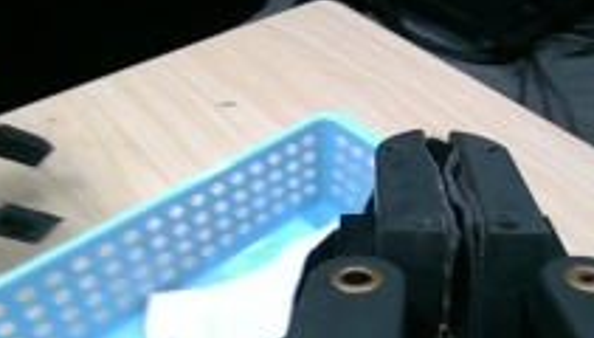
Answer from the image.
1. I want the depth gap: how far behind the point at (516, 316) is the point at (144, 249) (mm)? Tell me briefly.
Just about 311 mm.
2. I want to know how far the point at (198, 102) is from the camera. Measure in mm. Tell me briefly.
The camera is 589 mm from the point at (198, 102).
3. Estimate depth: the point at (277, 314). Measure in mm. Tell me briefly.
390 mm from the camera.
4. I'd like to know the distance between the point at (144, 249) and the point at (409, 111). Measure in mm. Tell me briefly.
That's roughly 292 mm.
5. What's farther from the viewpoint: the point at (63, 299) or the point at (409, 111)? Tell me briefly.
The point at (409, 111) is deeper.
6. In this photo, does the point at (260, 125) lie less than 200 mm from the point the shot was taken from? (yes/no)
No.
